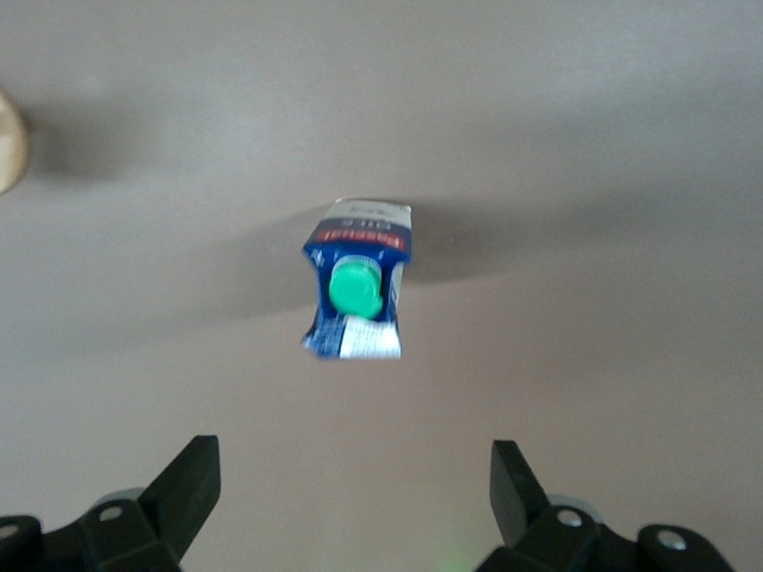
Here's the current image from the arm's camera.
Please give the three-axis offset from the jaws to the milk @ (354, 294). Report lengths in mm. -> For the tool tip to get to the milk @ (354, 294), move it 8 mm to the left, 50 mm up and 117 mm forward.
